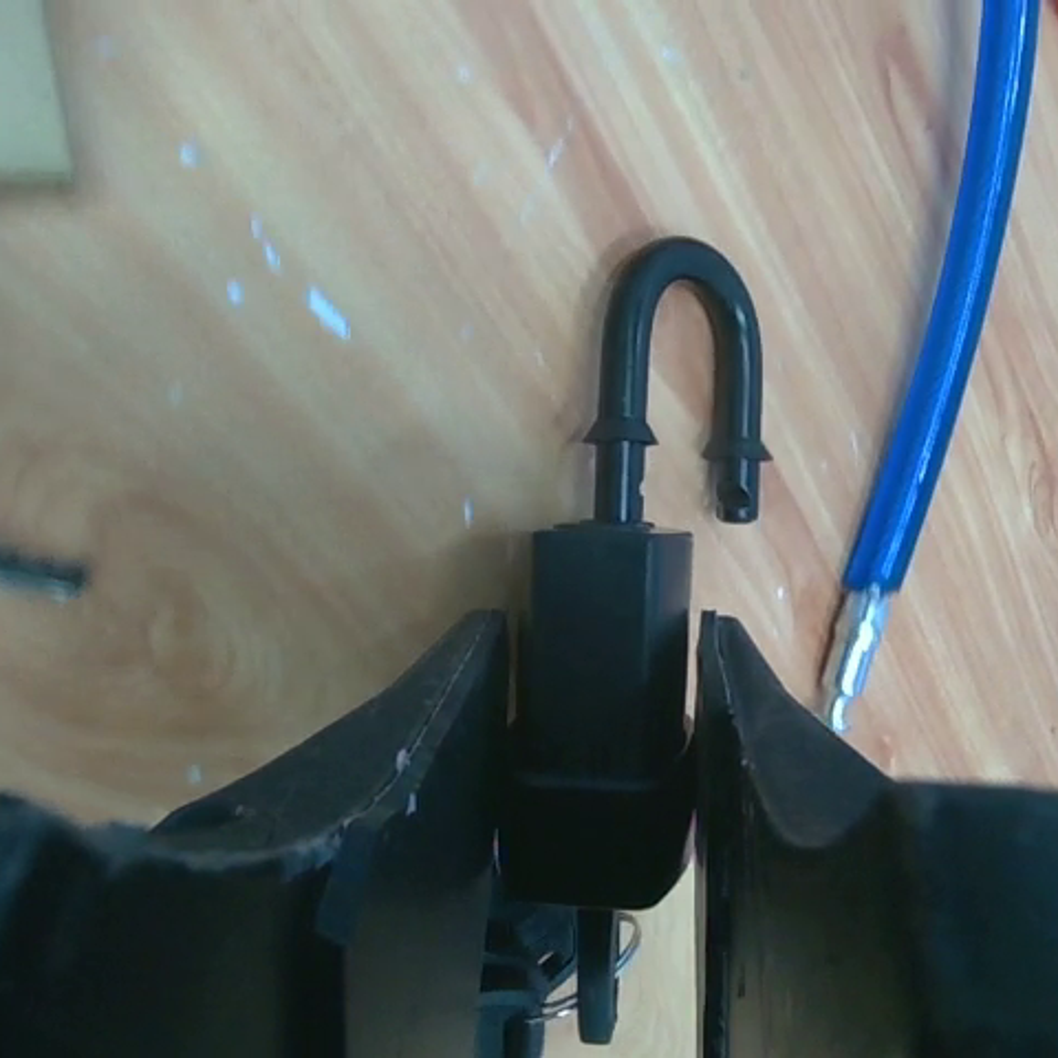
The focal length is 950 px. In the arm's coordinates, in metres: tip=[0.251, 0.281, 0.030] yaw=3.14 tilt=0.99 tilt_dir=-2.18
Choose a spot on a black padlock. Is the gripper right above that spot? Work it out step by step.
Black padlock: pixel (596, 792)
Going straight down, the gripper lands at: (585, 638)
Error right in the picture ≈ -0.012 m
Error up in the picture ≈ -0.017 m
Picture right, in the arm's axes = (cos(yaw), sin(yaw)) = (cos(3.14), sin(3.14)) = (-1.000, 0.002)
Picture up, in the arm's axes = (-sin(yaw), cos(yaw)) = (-0.002, -1.000)
Move = error right · picture right + error up · picture up = -0.012 · (-1.000, 0.002) + (-0.017) · (-0.002, -1.000) = (0.012, 0.017) m
Goal = tip + move = (0.251, 0.281) + (0.012, 0.017) = (0.263, 0.298) m
Length of the move = √(0.012² + 0.017²) = 0.021 m
Lined up (within 0.02 m)? 0.021 ≥ 0.02, so no
